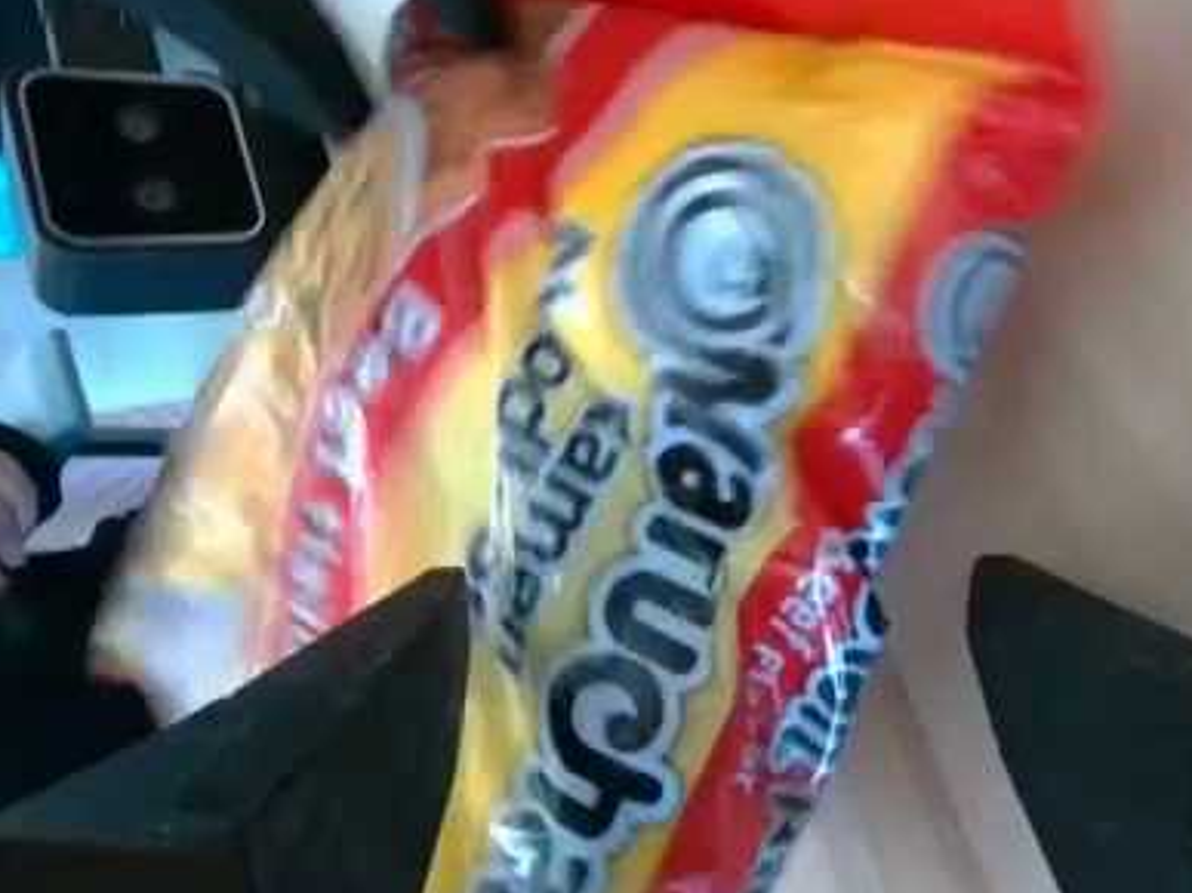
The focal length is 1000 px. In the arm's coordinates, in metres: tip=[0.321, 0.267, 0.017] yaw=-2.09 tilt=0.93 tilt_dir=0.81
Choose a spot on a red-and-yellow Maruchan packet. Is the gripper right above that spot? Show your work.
Red-and-yellow Maruchan packet: pixel (599, 364)
Spot straight below the gripper: (737, 608)
Gap right in the picture ≈ -0.002 m
Gap up in the picture ≈ 0.028 m
Picture right, in the arm's axes = (cos(yaw), sin(yaw)) = (cos(-2.09), sin(-2.09)) = (-0.496, -0.868)
Picture up, in the arm's axes = (-sin(yaw), cos(yaw)) = (0.868, -0.496)
Move = gap right × picture right + gap up × picture up = -0.002 × (-0.496, -0.868) + 0.028 × (0.868, -0.496) = (0.025, -0.012) m
Target = tip + move = (0.321, 0.267) + (0.025, -0.012) = (0.346, 0.255) m
Length of the move = √(0.025² + (-0.012)²) = 0.028 m
Lined up (within 0.02 m)? 0.028 ≥ 0.02, so no
